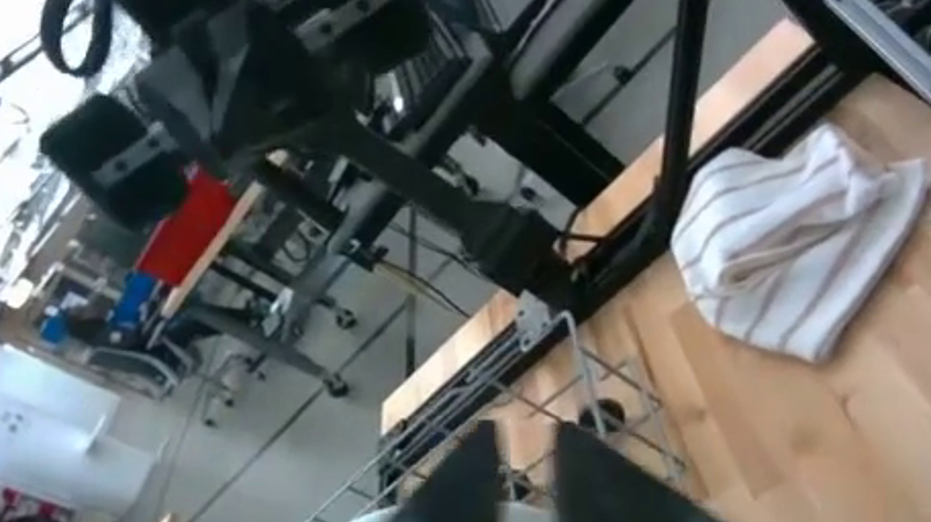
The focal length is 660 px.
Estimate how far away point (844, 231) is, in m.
0.512
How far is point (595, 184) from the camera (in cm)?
124.0
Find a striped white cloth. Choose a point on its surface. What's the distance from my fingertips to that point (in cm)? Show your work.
Where the fingertips would meet: at (529, 447), depth ≈ 11.0 cm
Striped white cloth: at (795, 223), depth ≈ 52.7 cm
Ahead = object depth - fingertip depth = 52.7 - 11.0 = 41.7 cm
Right of the fingertips ≈ 25.2 cm
Down from the fingertips ≈ -10.6 cm
Distance = sqrt(ahead^2 + right^2 + down^2) = sqrt(41.7^2 + 25.2^2 + (-10.6)^2) = 49.9 cm
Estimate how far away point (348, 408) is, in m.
3.318
